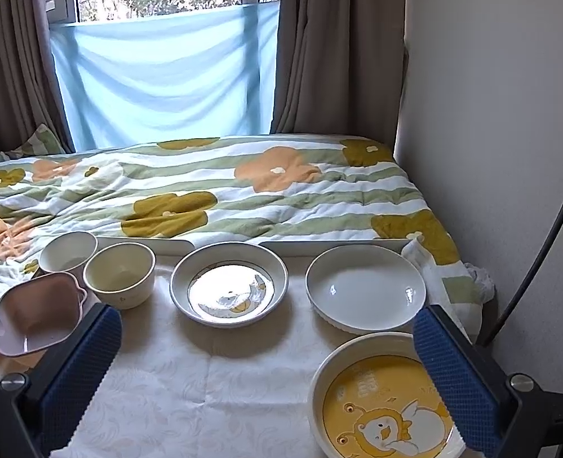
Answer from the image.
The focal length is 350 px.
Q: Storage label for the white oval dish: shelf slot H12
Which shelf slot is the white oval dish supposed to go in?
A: The white oval dish should go in shelf slot H12.
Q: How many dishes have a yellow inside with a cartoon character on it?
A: There is one dish like that.
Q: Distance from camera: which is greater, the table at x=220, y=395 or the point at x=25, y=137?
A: Probably the point at x=25, y=137.
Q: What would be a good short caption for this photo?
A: Bowls and plates beside a flowery bed
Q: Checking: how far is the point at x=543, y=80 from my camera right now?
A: I'd estimate 564 millimetres.
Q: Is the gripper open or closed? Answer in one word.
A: Open
